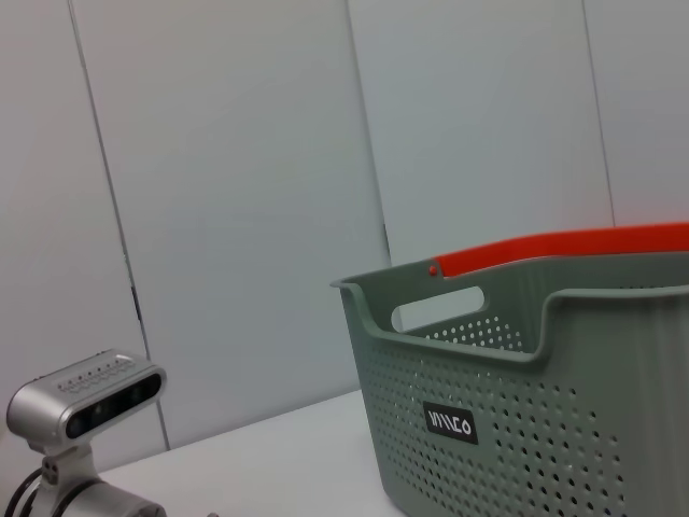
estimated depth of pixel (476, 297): 0.869 metres
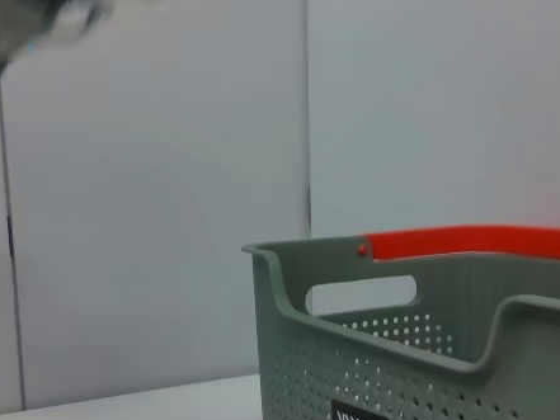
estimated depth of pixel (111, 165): 0.885 metres
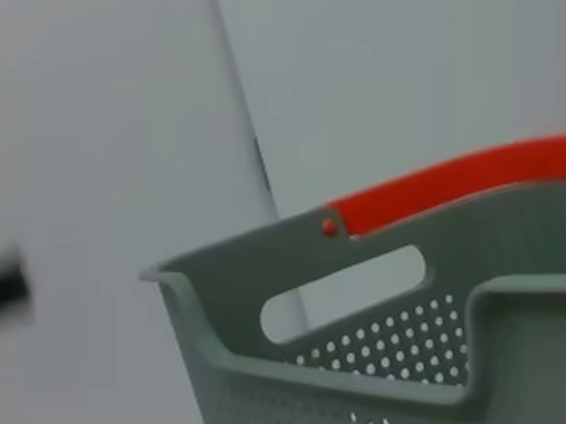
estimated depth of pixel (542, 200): 0.660 metres
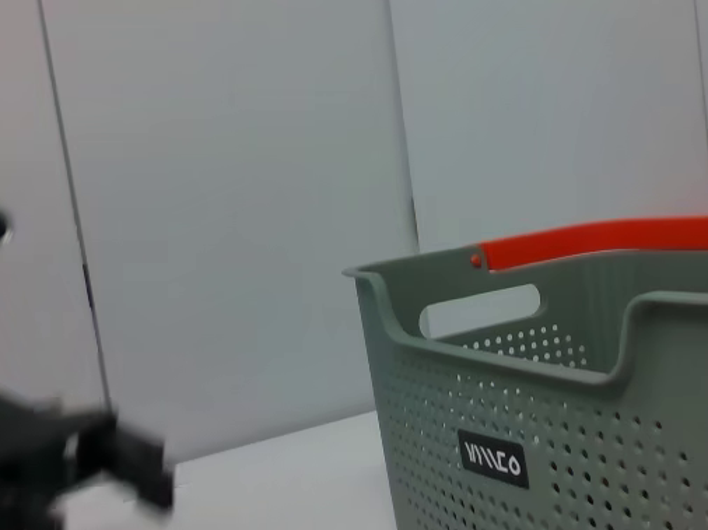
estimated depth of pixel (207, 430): 0.904 metres
